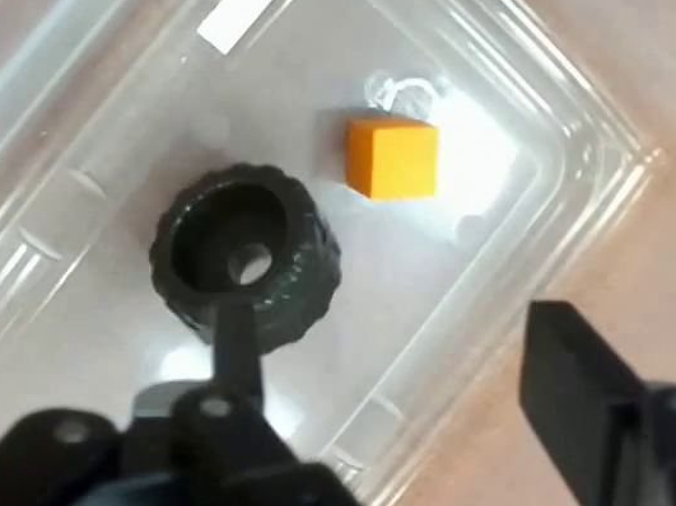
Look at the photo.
From this photo, how wide is the orange cube seen at (x=392, y=165) (mm)?
=> 32 millimeters
Guess how far the orange cube seen at (x=392, y=165) is from the lens. Use mm.
=> The orange cube seen at (x=392, y=165) sits about 325 millimeters away.
